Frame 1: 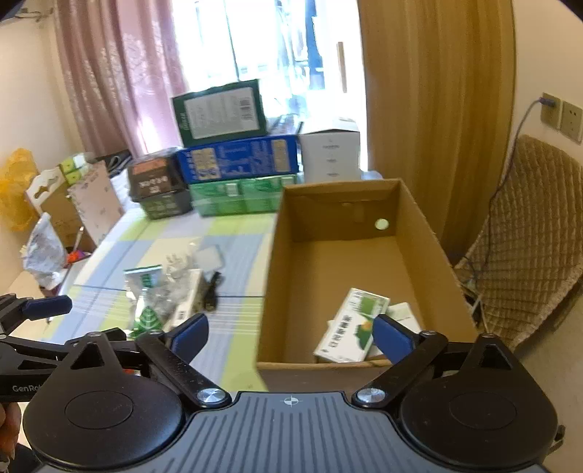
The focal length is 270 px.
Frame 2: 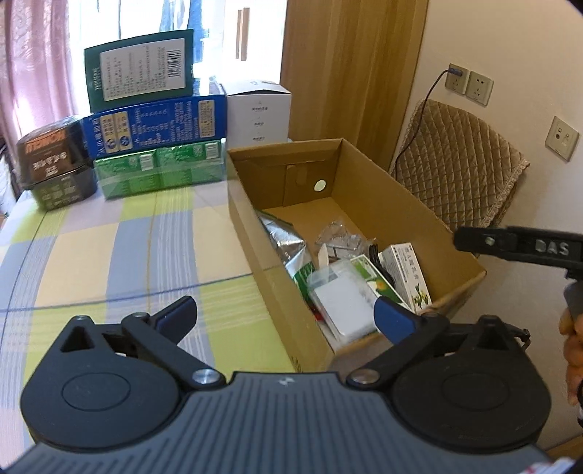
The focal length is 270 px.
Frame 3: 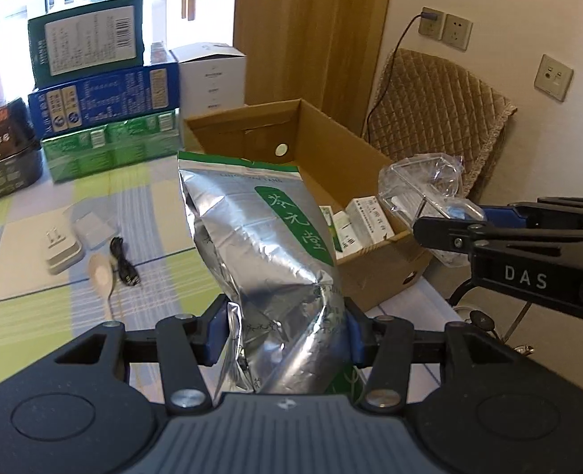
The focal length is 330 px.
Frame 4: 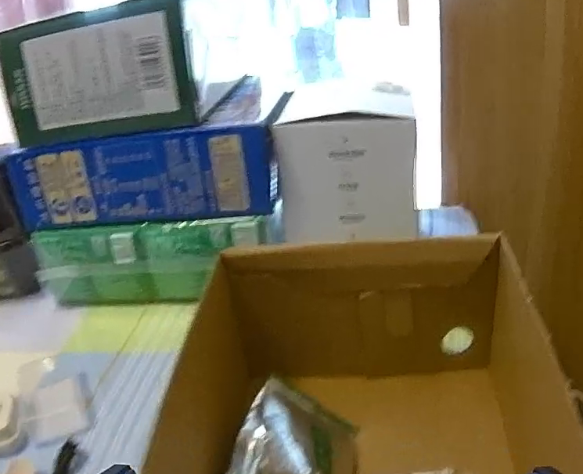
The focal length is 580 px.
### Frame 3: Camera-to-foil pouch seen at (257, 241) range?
133 mm

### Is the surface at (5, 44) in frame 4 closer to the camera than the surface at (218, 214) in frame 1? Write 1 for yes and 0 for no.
1

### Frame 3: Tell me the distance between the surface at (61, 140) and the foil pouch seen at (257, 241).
520 mm

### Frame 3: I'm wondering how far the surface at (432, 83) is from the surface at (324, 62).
303 mm

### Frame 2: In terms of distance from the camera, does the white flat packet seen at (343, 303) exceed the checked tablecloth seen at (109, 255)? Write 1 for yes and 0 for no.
0

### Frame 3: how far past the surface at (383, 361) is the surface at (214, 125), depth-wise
392 mm

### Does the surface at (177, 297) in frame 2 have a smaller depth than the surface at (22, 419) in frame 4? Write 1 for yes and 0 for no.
1

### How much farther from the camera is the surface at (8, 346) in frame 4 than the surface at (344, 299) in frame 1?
150 mm

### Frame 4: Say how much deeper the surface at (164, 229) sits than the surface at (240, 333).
102 mm

